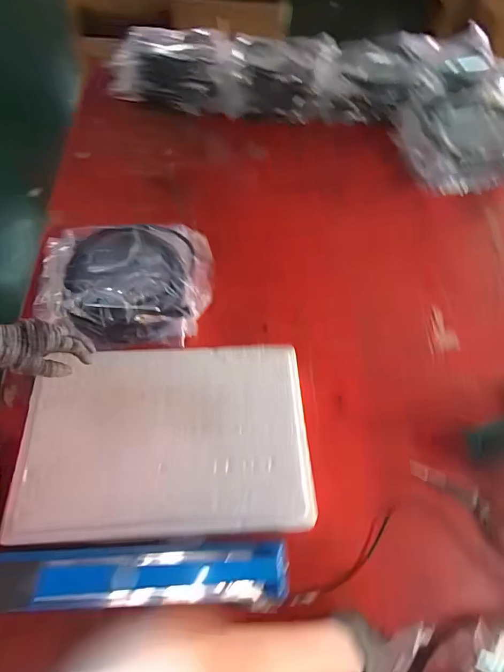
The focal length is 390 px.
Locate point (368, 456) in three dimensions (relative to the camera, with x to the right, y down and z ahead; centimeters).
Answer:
(20.4, 21.1, 68.1)

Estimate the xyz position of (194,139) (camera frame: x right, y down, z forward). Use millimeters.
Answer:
(-160, -547, 1084)

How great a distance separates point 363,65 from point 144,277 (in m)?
0.875

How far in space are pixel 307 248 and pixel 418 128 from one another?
440 mm

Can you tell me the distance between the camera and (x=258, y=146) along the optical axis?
1092mm

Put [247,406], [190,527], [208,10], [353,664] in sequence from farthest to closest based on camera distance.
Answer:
1. [208,10]
2. [247,406]
3. [190,527]
4. [353,664]

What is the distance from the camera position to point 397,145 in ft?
3.443

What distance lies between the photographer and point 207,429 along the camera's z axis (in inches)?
23.93

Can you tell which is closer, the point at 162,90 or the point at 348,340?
the point at 348,340

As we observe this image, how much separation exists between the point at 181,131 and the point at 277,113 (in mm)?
265

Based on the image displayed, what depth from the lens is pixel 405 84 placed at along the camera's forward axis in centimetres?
95.3

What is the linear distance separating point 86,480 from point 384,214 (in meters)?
1.047

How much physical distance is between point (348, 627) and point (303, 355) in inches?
16.02

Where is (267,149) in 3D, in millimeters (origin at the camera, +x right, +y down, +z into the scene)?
(44, -526, 1096)

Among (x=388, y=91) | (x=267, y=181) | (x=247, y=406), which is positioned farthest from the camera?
(x=267, y=181)

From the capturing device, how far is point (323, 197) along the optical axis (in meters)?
1.166

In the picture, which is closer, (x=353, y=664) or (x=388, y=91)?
(x=353, y=664)

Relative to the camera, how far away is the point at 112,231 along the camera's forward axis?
0.758 meters

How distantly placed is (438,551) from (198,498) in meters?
0.373

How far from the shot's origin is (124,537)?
0.519 meters

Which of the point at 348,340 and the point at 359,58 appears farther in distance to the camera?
the point at 359,58

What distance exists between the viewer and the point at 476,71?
3.357 ft

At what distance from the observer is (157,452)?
577mm
